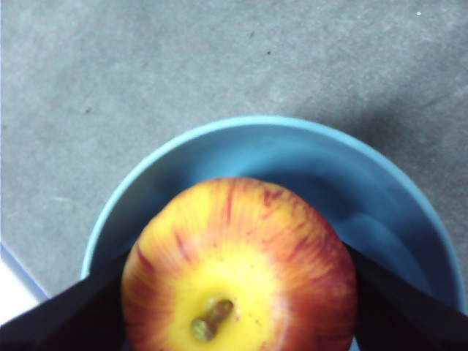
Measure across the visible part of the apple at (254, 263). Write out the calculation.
Real span ≈ 6.4 cm
Edge pixels: (126, 263), (352, 263)
Span in the image = 352 − 126 = 226 px
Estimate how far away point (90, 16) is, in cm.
17.7
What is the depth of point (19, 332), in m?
0.070
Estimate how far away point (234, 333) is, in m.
0.083
